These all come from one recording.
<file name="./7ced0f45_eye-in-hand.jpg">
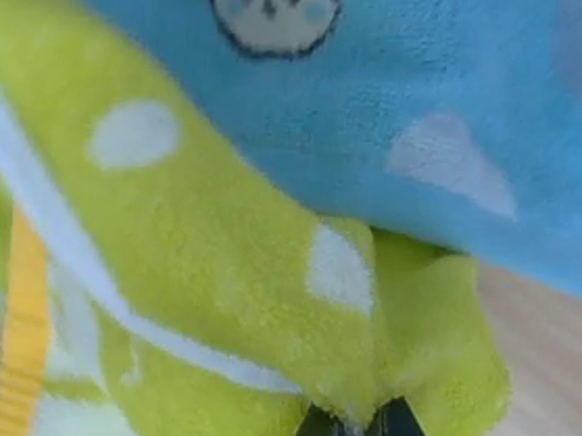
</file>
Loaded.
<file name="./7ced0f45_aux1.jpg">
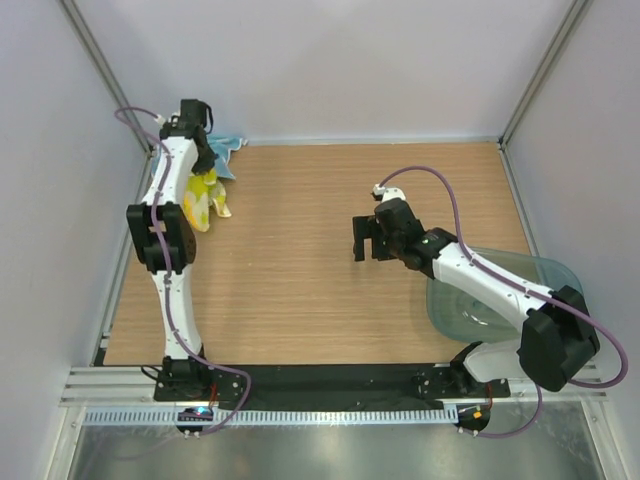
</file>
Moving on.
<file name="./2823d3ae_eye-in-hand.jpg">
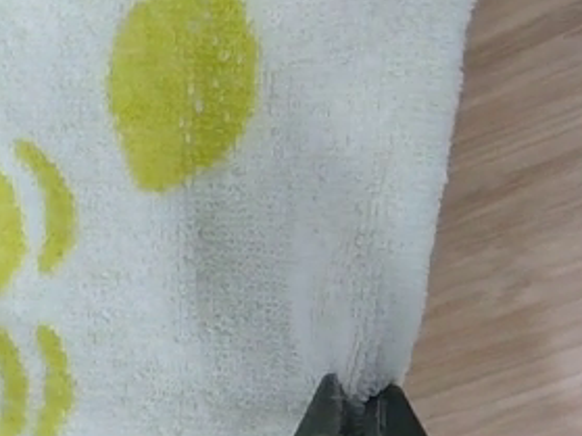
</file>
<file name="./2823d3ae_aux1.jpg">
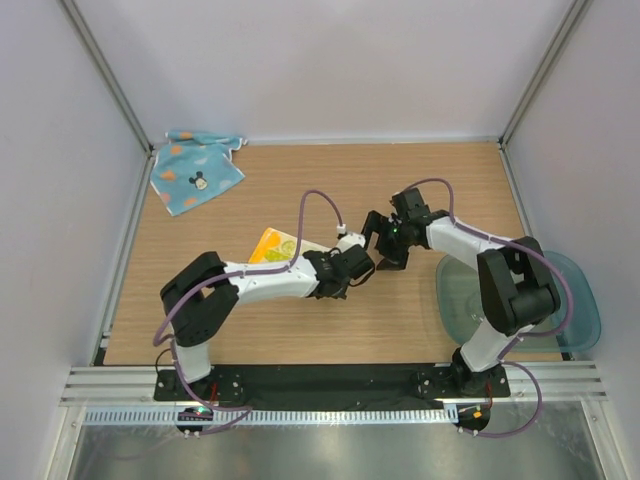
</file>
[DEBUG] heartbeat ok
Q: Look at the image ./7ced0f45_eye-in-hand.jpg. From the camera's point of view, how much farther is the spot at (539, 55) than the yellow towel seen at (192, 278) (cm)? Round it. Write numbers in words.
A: Nine centimetres.
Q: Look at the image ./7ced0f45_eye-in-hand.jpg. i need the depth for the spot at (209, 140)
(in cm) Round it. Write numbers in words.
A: Sixteen centimetres.
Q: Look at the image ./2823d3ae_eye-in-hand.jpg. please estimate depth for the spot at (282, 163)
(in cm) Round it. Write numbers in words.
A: Sixteen centimetres.
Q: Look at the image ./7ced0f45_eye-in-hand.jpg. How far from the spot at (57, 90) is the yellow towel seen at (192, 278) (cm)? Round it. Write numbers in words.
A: Four centimetres.
